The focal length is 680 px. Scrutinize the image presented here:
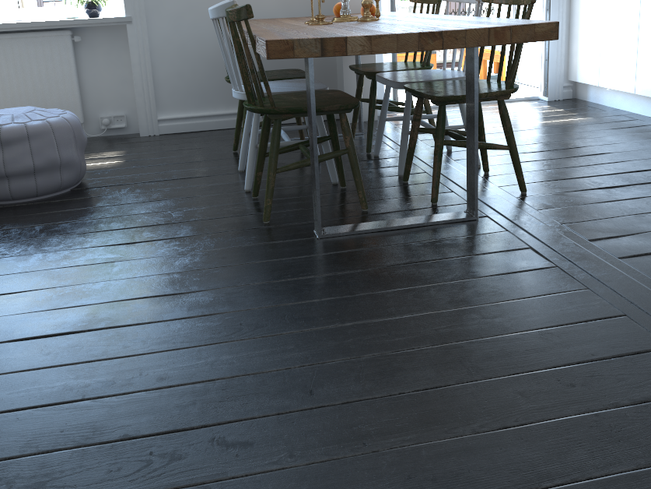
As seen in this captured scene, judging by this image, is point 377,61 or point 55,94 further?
point 377,61

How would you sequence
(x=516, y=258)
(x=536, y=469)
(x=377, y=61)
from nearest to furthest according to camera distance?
(x=536, y=469)
(x=516, y=258)
(x=377, y=61)

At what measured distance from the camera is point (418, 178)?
3.15 m

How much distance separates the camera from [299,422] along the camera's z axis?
146 cm

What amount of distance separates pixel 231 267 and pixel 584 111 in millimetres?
3169

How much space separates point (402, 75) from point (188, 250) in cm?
149

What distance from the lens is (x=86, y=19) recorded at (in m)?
4.15

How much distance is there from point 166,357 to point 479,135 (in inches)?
74.3

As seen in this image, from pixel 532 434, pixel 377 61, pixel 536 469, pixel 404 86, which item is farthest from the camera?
pixel 377 61

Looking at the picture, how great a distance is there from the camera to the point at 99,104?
4.47 meters

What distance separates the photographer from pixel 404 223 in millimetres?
2543

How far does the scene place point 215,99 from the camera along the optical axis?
450cm

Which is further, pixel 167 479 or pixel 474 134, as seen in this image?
pixel 474 134

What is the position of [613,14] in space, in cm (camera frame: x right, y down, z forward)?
(187, -149, 429)

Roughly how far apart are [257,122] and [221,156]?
2.69 feet

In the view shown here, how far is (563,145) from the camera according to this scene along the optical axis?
360 cm

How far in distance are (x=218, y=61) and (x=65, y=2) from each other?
106 cm

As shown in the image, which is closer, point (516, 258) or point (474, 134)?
point (516, 258)

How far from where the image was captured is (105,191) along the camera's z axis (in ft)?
10.6

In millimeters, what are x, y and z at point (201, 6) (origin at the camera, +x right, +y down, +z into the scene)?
(-801, -1522, 4280)

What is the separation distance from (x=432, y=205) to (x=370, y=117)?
1025mm

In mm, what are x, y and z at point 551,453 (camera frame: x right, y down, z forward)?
(423, 387, 1320)

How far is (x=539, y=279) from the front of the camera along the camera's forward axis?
6.70ft
